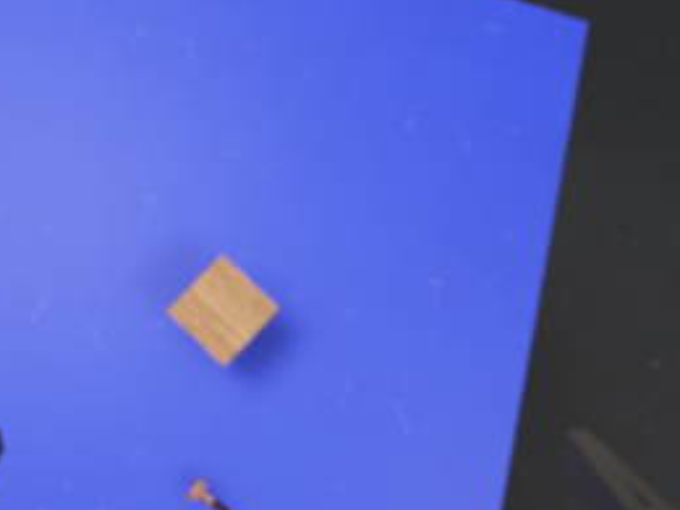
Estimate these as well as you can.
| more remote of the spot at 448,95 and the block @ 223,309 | The spot at 448,95. |
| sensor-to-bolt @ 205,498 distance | 34.2 centimetres. |
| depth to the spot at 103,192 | 37.3 centimetres. |
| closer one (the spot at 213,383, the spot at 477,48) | The spot at 213,383. |
